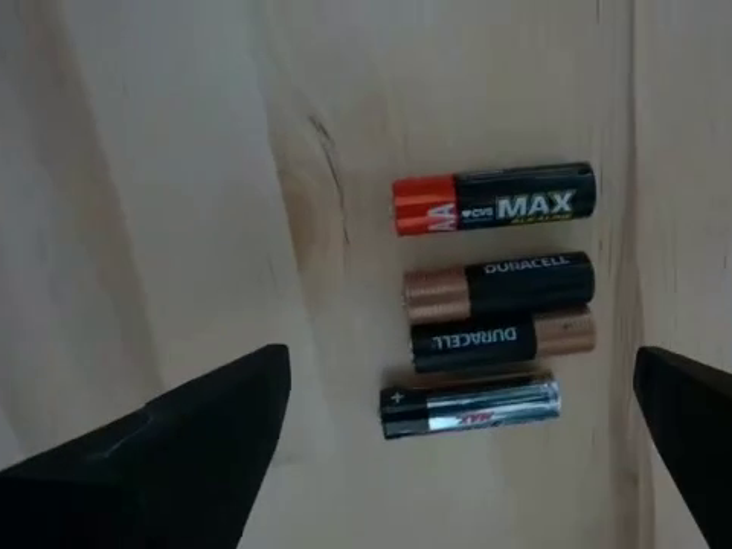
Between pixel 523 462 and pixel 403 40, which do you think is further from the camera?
pixel 523 462

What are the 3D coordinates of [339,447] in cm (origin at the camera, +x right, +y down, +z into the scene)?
(-0.8, 5.3, 15.2)

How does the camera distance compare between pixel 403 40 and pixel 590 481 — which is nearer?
pixel 403 40

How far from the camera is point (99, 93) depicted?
0.13m

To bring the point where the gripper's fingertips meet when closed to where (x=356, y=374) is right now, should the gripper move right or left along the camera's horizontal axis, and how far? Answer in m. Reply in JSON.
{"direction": "left", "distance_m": 0.025}

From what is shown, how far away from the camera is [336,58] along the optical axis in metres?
0.12

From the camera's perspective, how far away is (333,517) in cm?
15.9

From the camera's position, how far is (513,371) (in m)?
0.14

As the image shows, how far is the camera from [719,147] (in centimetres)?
12.0

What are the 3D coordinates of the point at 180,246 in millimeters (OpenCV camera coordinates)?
(-49, -7, 137)

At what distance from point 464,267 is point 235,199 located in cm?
6.2

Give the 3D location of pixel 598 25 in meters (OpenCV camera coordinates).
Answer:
(0.056, -0.061, 0.114)

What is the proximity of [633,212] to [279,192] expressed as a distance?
9.4cm

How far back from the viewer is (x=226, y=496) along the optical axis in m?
0.08

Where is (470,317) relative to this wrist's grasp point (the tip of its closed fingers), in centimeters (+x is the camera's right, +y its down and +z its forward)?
(0.6, -0.8, 2.1)

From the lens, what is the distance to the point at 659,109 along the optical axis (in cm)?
11.9

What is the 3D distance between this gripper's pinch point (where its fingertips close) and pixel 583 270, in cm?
4.2

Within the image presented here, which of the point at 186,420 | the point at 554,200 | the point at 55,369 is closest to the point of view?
the point at 186,420

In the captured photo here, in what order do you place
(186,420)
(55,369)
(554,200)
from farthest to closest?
(55,369)
(554,200)
(186,420)

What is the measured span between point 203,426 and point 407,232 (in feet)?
0.22

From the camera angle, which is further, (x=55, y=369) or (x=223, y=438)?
(x=55, y=369)

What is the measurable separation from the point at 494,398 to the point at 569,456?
39 mm

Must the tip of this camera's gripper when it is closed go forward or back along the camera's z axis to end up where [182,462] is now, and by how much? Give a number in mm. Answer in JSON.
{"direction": "back", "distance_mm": 40}

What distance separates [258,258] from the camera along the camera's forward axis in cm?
13.7

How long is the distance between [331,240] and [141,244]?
5.1 cm

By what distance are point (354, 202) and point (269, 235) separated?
25 mm

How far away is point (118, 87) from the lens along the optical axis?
126 mm
